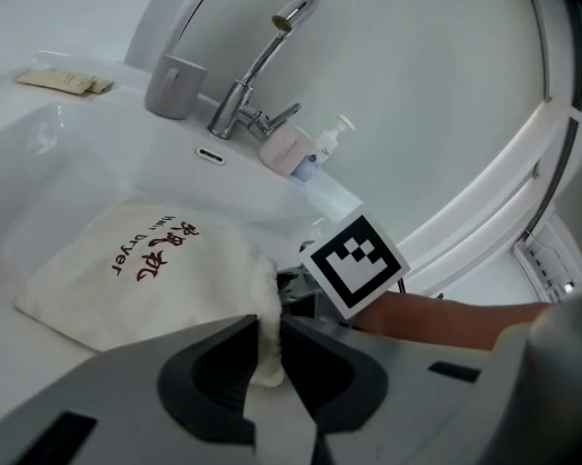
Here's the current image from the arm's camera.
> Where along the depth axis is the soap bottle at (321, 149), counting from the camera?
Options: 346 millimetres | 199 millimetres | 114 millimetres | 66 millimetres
346 millimetres
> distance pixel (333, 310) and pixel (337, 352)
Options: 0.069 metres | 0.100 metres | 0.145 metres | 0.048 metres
0.069 metres
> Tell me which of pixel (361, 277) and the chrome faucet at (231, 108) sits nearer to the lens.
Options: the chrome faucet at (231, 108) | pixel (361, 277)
pixel (361, 277)
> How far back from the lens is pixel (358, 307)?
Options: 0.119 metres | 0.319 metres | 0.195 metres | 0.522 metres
0.119 metres
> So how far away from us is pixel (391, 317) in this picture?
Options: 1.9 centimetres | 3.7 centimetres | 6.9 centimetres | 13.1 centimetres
13.1 centimetres
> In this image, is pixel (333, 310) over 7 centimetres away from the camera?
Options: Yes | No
Yes
